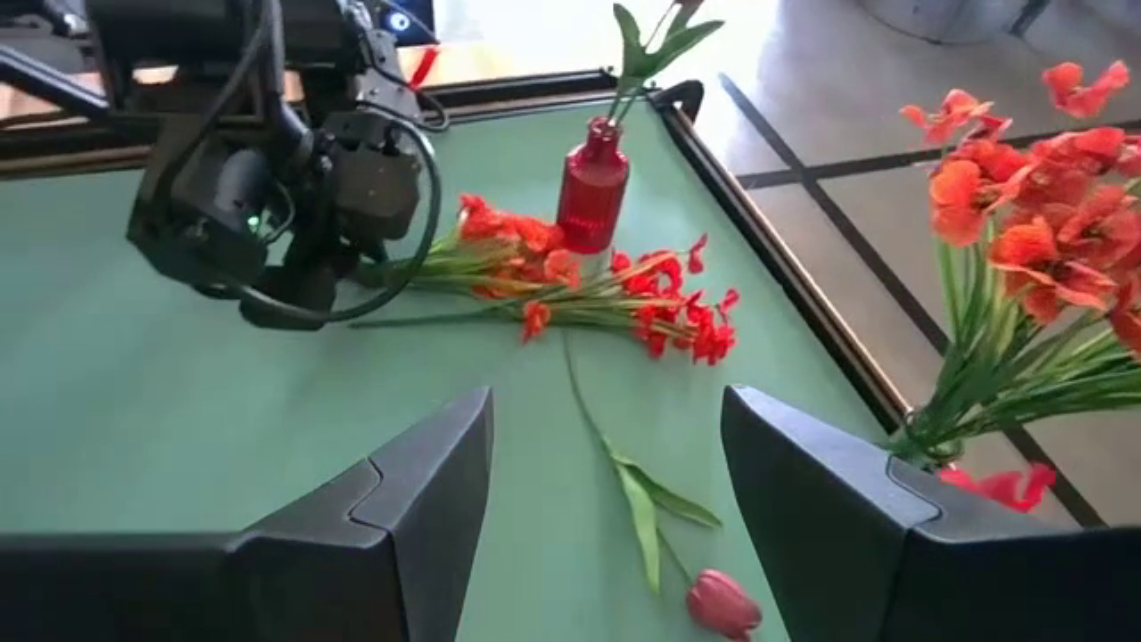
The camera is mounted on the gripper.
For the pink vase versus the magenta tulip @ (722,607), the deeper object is the pink vase.
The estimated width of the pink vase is 5 cm.
